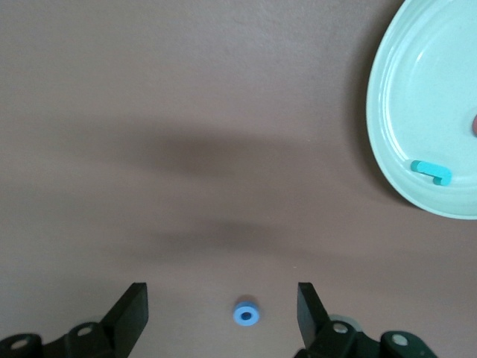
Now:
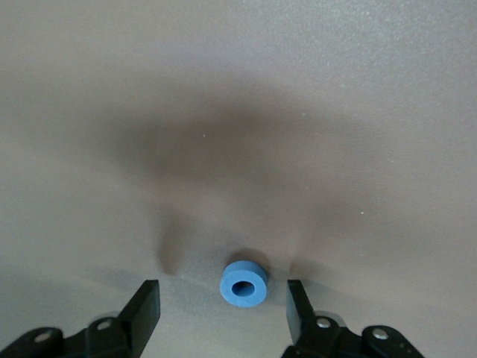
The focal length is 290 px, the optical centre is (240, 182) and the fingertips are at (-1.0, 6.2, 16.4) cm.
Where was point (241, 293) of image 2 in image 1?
[245, 318]
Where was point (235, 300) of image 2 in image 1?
[242, 323]
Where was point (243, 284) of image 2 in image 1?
[246, 313]
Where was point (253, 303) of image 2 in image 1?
[252, 323]
